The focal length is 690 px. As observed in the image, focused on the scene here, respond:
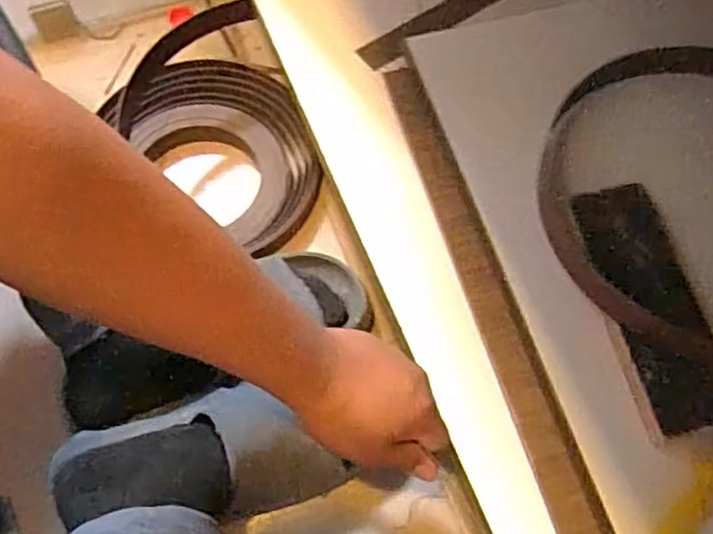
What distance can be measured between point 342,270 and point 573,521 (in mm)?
300

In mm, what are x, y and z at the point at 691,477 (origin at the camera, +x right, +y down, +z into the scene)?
(201, 126, 418)

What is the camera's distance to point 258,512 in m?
0.582

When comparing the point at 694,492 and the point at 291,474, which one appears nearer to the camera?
the point at 694,492

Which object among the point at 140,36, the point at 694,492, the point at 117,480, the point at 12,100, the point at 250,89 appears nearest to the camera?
the point at 12,100

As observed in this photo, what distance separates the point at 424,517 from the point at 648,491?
224 millimetres

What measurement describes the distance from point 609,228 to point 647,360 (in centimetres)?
9.2

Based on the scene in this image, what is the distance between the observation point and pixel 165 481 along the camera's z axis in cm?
51.8

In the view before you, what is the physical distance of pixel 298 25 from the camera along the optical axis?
25.26 inches

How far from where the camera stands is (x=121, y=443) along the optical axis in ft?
1.733

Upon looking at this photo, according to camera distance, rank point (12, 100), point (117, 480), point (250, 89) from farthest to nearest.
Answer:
point (250, 89), point (117, 480), point (12, 100)

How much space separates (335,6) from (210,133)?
19.0cm

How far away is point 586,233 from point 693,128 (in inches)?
5.76

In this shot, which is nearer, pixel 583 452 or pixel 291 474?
pixel 583 452

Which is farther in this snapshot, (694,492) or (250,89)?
(250,89)

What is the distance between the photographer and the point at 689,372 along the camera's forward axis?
17.20 inches

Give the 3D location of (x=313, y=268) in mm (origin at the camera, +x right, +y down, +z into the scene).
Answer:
(-41, 1, 641)

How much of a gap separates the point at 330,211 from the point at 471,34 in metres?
0.217

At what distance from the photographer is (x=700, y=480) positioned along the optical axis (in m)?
0.417

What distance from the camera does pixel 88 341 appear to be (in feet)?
1.727

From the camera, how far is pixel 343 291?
63.8 cm

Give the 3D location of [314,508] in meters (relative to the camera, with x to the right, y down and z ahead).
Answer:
(-0.036, 0.209, 0.597)

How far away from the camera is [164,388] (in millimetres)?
554
